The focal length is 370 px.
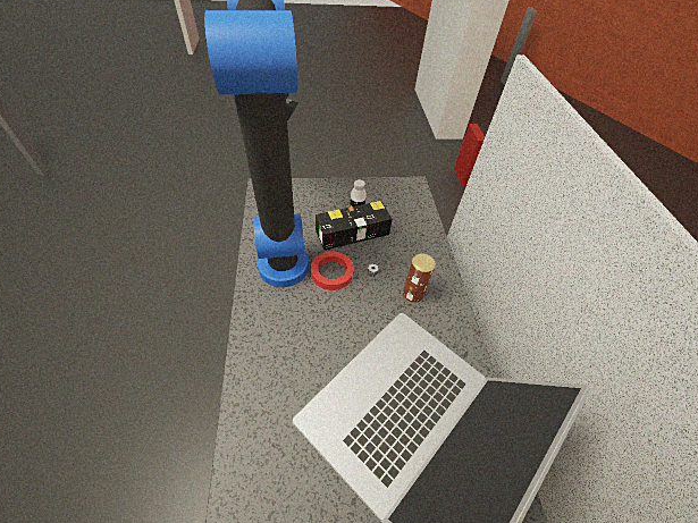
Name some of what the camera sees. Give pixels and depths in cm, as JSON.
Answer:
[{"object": "laptop", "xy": [437, 435], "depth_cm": 71.1}, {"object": "can", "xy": [418, 277], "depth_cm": 83.4}, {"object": "box", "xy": [353, 225], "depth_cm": 98.4}]

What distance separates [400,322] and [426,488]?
0.342 m

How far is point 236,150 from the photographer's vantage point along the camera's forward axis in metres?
2.489

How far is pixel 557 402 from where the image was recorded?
61.1 cm

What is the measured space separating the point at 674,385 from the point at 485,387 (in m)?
0.302

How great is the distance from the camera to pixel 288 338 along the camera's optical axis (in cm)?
83.5

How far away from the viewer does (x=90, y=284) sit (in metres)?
1.749

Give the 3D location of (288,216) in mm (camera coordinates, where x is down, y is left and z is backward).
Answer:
(-94, 126, -765)

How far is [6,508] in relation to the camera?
3.902 feet

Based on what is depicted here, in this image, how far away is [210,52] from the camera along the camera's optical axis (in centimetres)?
45.0

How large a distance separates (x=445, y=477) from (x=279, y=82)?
667 millimetres

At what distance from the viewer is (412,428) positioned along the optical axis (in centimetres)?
71.6

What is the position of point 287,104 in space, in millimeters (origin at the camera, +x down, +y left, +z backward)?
(-380, 150, -892)

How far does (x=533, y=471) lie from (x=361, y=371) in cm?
35.7

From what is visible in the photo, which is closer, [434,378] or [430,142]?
[434,378]

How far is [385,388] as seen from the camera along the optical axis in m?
0.763

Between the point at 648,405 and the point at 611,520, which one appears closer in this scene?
the point at 648,405

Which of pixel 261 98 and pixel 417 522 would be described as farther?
pixel 417 522
